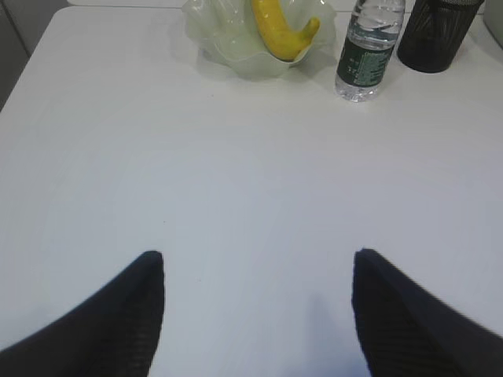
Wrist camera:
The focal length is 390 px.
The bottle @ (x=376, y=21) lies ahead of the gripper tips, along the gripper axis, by 36.9 centimetres.
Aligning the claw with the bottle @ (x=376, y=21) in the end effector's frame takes 13.4 centimetres to the right and 7.7 centimetres up.
